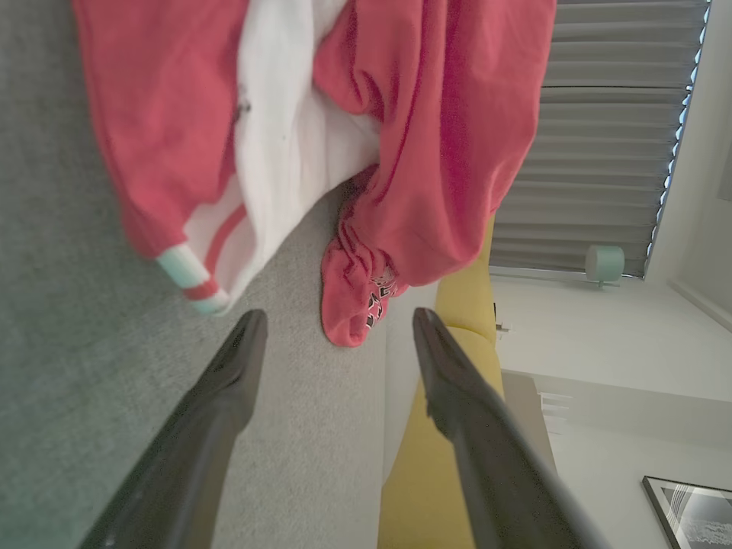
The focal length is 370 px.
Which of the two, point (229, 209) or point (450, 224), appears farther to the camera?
point (450, 224)

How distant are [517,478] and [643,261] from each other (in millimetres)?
4203

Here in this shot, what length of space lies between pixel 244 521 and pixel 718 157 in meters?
4.045

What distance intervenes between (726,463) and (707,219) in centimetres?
203.8

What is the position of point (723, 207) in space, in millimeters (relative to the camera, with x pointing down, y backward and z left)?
(-500, -2862, -2648)

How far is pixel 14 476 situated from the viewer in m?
0.068

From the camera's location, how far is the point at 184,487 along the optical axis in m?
0.057

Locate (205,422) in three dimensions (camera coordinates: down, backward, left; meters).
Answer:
(0.028, -0.067, 0.030)

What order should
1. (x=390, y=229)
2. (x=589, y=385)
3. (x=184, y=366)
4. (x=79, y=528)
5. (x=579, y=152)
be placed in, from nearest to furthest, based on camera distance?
(x=79, y=528), (x=184, y=366), (x=390, y=229), (x=589, y=385), (x=579, y=152)

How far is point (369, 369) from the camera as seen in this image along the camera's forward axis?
1.085ft

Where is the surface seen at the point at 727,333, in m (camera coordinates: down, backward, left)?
(0.381, -2.457, -2.329)

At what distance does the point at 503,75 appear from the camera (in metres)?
0.136

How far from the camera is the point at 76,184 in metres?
0.076

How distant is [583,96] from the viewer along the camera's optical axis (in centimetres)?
316.6

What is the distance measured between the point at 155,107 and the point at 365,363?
0.877 ft

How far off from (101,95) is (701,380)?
265.3 cm

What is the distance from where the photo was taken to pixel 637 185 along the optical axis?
10.791ft

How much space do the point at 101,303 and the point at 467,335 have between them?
5.715 feet

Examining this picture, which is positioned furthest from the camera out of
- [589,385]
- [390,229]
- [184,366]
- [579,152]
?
[579,152]

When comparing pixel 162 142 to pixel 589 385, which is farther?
pixel 589 385

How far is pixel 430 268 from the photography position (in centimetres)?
19.3

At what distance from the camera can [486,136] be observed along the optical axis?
0.460ft

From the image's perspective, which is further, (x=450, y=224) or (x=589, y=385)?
(x=589, y=385)
